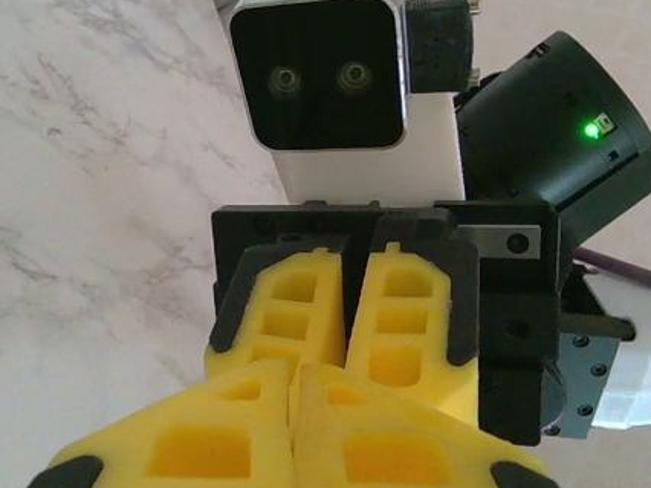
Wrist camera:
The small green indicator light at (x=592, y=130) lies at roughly 0.218 m from the camera.
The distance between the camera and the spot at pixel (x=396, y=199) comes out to 0.183 m.
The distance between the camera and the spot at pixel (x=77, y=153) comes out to 0.384 m.
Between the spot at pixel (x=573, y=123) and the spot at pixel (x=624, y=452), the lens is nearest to the spot at pixel (x=573, y=123).
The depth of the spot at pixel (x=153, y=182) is 0.465 m.
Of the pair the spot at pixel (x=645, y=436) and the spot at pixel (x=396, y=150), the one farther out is the spot at pixel (x=645, y=436).
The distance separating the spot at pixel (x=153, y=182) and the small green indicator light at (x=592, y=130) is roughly 0.339 m.
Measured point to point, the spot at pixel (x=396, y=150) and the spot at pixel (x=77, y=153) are 0.283 m apart.
